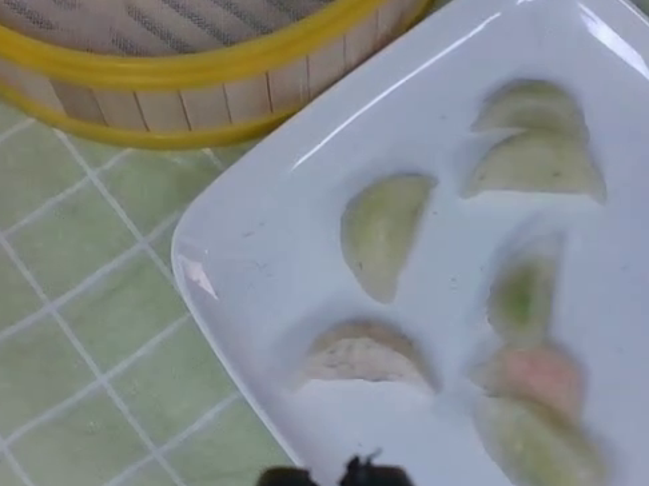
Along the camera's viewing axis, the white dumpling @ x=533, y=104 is 0.505 m out.
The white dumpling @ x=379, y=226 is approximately 0.032 m in width.
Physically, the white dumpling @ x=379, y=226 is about 0.048 m in length.
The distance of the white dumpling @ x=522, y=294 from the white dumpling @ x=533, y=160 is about 0.055 m.
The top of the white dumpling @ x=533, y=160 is 0.024 m above the table.
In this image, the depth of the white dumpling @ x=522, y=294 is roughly 0.492 m.
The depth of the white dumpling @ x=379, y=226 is 0.489 m.
